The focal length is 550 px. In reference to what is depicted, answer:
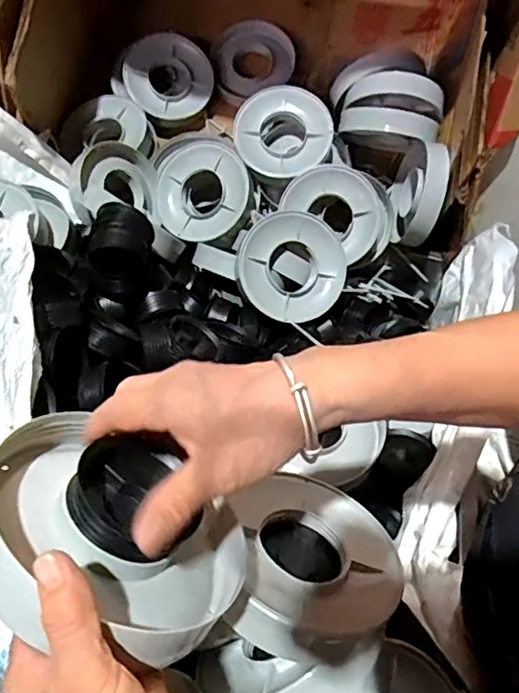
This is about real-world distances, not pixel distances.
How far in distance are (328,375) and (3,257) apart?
0.38 metres

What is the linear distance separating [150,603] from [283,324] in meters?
0.53

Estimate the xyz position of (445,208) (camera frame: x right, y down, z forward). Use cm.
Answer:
(29.4, -21.8, 87.8)

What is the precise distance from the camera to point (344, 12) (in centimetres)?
118.9

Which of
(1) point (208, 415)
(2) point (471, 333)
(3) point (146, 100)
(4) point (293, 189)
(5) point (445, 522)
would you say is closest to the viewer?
(1) point (208, 415)

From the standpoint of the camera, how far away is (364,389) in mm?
286

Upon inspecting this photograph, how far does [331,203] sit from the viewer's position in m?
0.92

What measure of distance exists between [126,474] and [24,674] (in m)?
0.11

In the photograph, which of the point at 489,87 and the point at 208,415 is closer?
the point at 208,415

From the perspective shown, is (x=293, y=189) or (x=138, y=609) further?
(x=293, y=189)

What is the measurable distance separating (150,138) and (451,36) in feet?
1.83

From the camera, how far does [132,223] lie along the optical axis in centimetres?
66.9

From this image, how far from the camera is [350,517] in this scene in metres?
0.47

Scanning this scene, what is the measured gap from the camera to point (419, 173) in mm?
876

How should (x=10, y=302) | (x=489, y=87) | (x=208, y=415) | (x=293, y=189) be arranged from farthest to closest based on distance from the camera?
(x=293, y=189), (x=489, y=87), (x=10, y=302), (x=208, y=415)

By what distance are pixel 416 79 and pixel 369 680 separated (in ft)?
2.65

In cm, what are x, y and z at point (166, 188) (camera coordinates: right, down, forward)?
(-15.5, -26.3, 92.6)

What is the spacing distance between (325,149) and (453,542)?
64.8cm

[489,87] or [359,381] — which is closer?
[359,381]

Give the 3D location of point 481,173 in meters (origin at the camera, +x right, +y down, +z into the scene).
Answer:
(0.329, -0.257, 0.824)

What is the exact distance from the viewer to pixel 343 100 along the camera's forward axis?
92.5 cm

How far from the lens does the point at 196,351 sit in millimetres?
697

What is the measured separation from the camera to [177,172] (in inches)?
36.19
